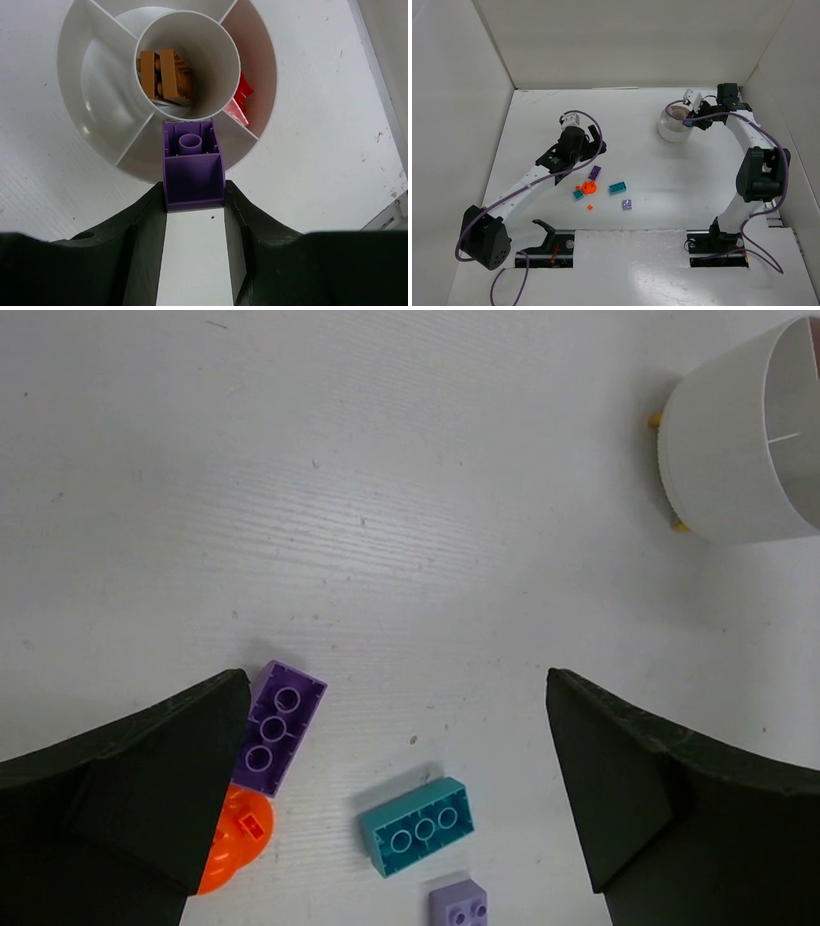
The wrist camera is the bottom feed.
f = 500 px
Between the long purple brick @ (276, 727) and the small purple brick @ (457, 907), the lens is nearest to the long purple brick.
The range from the camera to the point at (181, 752) is 4 inches.
distance from the teal brick @ (417, 827) to the long purple brick @ (276, 727) is roughly 4 inches
